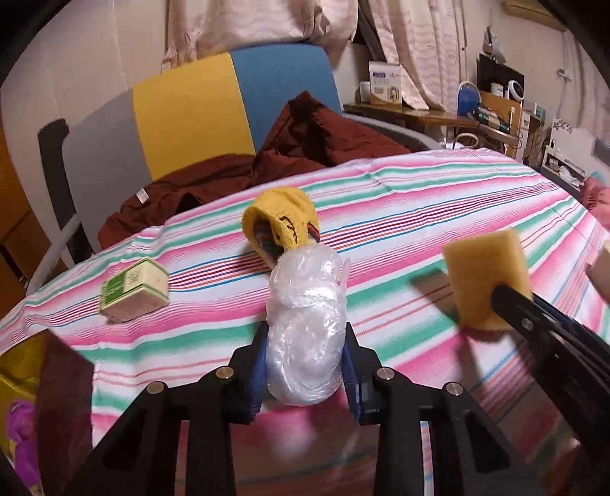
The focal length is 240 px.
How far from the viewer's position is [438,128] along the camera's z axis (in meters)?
0.78

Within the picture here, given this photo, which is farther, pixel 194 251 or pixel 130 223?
pixel 130 223

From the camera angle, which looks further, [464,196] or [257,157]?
[257,157]

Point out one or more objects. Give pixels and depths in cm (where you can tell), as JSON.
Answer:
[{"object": "rolled yellow knit sock", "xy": [280, 225], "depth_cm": 15.3}, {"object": "striped tablecloth", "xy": [439, 198], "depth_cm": 25.6}, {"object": "crumpled clear plastic bag", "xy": [305, 328]}, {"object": "small green-and-cream box", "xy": [134, 289], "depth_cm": 14.4}]

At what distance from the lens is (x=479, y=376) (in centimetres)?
10.4

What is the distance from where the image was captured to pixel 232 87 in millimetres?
604

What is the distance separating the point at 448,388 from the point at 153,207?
0.76 meters

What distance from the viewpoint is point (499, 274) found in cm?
10.5

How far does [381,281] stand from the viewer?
0.17 m

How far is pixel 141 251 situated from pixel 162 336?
0.15m

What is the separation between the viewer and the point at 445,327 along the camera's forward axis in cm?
13.6

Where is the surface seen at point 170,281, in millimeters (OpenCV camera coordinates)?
(-125, 14, 195)

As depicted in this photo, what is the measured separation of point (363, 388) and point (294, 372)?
34 millimetres

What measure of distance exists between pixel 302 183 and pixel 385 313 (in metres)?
0.22

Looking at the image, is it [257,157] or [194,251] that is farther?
[257,157]

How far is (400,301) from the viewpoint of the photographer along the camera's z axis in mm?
158

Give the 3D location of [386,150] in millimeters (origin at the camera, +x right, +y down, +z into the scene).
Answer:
(231, -322, 565)

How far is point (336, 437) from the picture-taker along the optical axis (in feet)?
0.32
